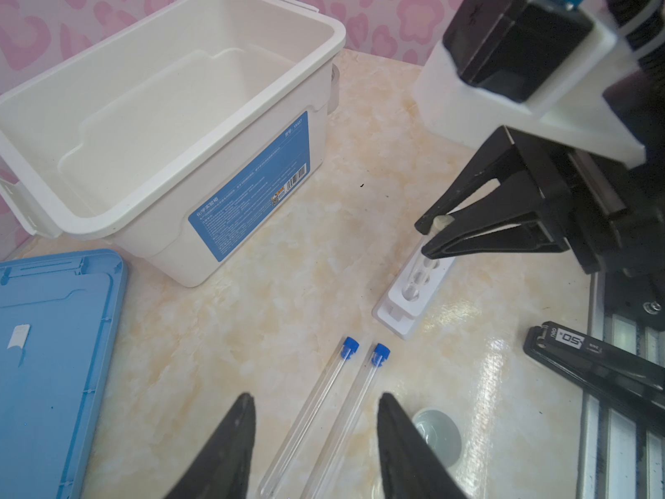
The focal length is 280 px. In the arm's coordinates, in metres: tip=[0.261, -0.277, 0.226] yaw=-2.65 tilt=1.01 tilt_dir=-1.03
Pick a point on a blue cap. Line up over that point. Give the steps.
Blue cap: at (350, 345)
Spot straight below the gripper: (325, 422)
Gap right in the picture ≈ 0.029 m
Gap up in the picture ≈ 0.066 m
Picture right, in the arm's axes = (cos(yaw), sin(yaw)) = (cos(-2.65), sin(-2.65)) = (-0.882, -0.472)
Picture up, in the arm's axes = (-sin(yaw), cos(yaw)) = (0.472, -0.882)
Move = gap right * picture right + gap up * picture up = 0.029 * (-0.882, -0.472) + 0.066 * (0.472, -0.882) = (0.006, -0.072) m
Target = tip + move = (0.261, -0.277) + (0.006, -0.072) = (0.267, -0.349) m
Length of the move = sqrt(0.006^2 + (-0.072)^2) = 0.072 m
Lined up already (within 0.02 m)? 0.072 >= 0.02, so no
